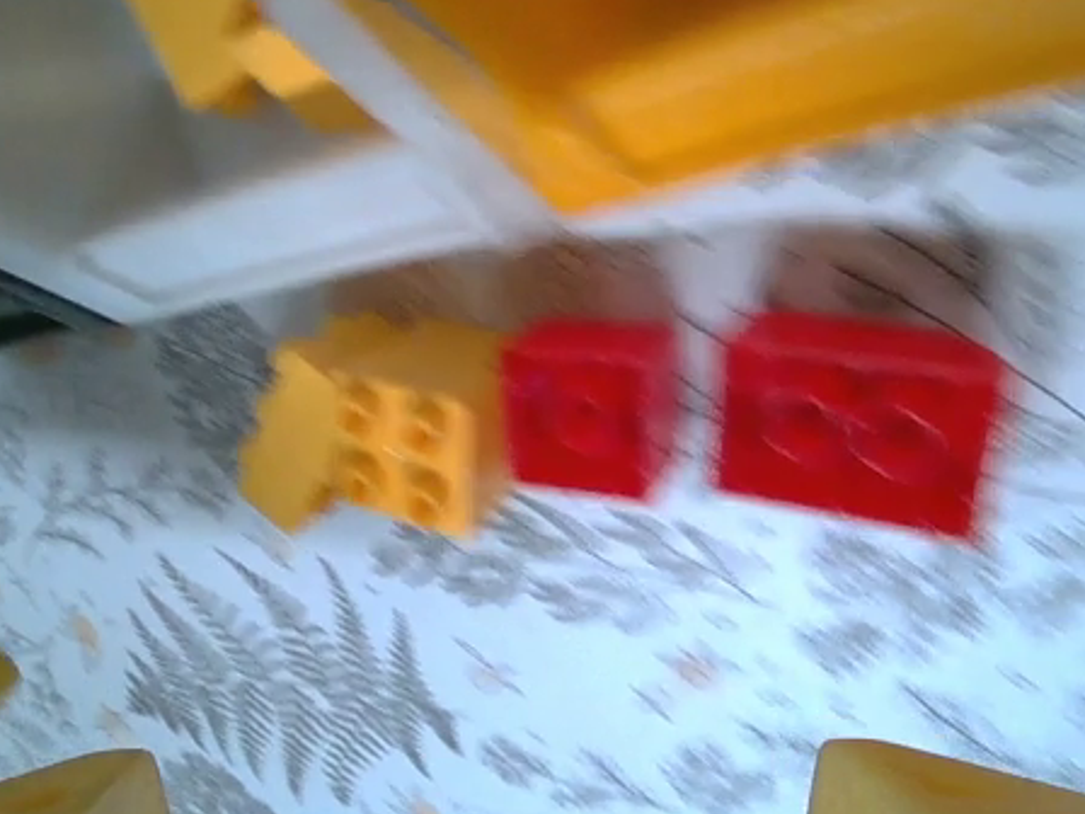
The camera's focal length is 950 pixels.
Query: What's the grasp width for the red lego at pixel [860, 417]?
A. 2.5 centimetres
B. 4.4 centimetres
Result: B
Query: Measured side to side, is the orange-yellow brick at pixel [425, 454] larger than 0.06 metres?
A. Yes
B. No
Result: B
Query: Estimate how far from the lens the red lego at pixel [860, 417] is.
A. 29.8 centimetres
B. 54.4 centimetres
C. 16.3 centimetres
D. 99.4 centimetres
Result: C
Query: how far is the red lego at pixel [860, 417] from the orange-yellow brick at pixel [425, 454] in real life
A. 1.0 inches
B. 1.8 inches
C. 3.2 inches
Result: C
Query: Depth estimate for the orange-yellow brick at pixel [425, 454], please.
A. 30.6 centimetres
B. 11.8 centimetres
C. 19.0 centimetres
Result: C
